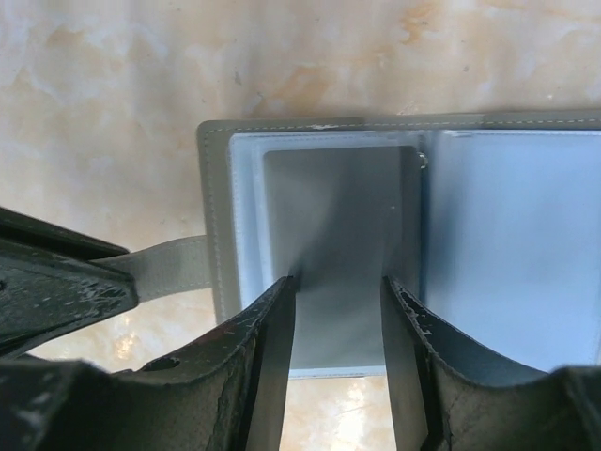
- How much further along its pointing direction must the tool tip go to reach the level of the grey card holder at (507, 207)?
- approx. 0.016 m
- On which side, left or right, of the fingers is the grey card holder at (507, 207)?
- right
